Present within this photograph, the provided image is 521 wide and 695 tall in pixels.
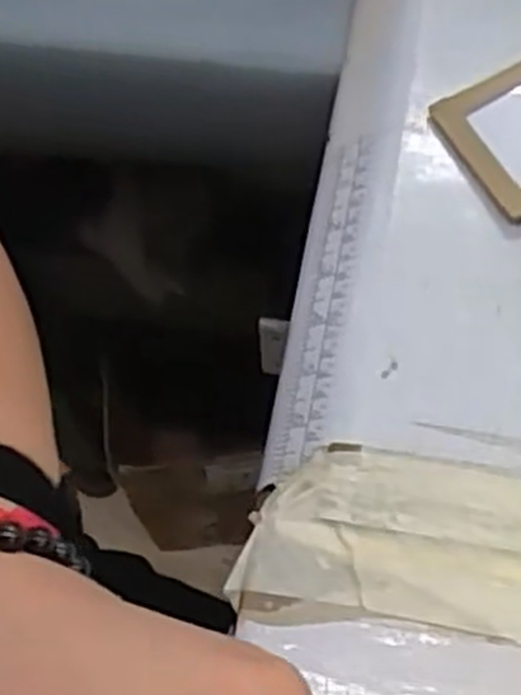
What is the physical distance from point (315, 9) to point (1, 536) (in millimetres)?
409

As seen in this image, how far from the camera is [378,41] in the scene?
1.678ft

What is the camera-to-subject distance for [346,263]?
43.1 centimetres

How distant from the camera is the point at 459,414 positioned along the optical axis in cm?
38.2

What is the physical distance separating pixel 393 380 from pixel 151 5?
10.98 inches

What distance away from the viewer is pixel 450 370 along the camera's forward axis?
0.393m

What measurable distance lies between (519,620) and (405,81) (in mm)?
267

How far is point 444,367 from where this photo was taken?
15.52 inches

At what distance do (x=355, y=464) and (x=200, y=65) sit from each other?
269mm

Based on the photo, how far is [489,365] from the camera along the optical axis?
392 millimetres

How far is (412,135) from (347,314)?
0.097 metres

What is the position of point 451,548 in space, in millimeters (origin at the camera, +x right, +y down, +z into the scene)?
(75, 79, 355)

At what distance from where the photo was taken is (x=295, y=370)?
16.39 inches

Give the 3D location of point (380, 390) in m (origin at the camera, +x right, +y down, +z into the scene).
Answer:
(0.051, 0.019, 0.391)

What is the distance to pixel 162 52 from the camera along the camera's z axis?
21.26 inches

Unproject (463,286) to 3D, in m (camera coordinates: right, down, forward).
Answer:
(0.090, -0.025, 0.413)

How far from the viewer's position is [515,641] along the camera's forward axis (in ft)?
1.104

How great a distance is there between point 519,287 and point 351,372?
84mm
